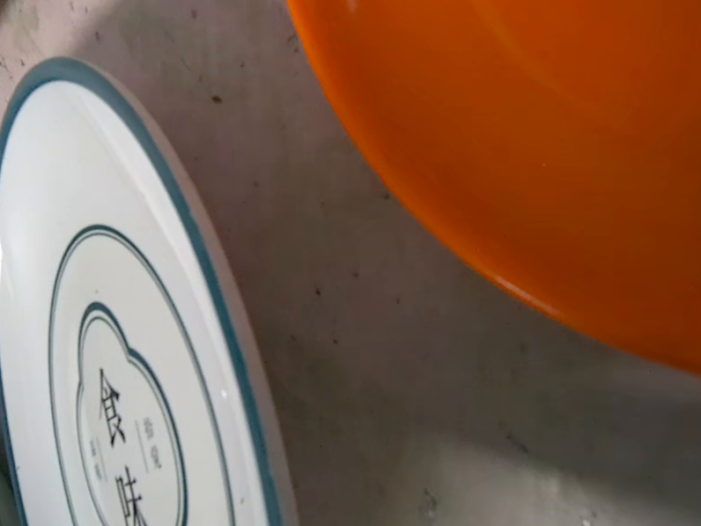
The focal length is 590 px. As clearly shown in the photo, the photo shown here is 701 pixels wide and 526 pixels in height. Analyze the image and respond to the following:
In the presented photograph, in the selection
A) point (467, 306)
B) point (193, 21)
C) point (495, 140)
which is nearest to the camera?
point (495, 140)

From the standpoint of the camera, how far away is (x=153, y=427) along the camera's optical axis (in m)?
0.148

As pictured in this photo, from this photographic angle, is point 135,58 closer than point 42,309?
Yes

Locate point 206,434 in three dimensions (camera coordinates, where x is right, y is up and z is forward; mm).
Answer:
(-33, -36, 132)

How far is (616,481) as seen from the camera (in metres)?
0.103

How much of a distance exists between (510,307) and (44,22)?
0.488ft

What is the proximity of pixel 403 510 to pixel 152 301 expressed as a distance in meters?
0.070

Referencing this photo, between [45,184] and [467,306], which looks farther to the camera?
[45,184]

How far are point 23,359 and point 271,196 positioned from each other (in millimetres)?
112

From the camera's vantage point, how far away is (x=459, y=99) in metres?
0.091

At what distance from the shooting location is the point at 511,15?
8.9 cm

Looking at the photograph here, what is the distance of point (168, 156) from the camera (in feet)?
0.320

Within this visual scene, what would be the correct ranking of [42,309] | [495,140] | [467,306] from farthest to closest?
[42,309] → [467,306] → [495,140]

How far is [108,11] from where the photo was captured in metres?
0.147

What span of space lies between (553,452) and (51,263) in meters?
0.135

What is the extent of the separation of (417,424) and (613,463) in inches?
1.38

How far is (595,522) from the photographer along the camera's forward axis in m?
0.107

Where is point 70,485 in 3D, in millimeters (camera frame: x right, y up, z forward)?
(-92, -68, 185)

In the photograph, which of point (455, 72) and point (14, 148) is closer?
point (455, 72)

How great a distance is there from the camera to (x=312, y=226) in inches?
4.97

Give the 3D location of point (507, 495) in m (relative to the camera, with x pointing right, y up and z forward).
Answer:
(0.028, -0.040, 0.114)

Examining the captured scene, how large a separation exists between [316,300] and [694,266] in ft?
0.234

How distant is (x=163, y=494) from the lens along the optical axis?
15.2cm
